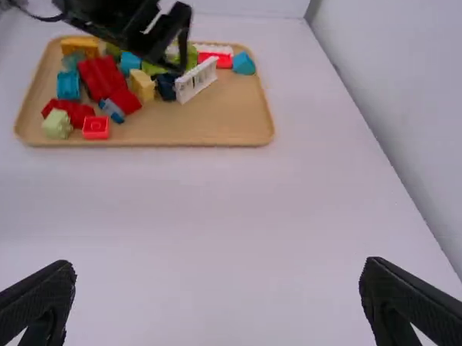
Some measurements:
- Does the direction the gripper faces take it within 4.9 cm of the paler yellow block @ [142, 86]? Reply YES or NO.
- NO.
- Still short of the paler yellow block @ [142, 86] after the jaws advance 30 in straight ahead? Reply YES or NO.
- NO.
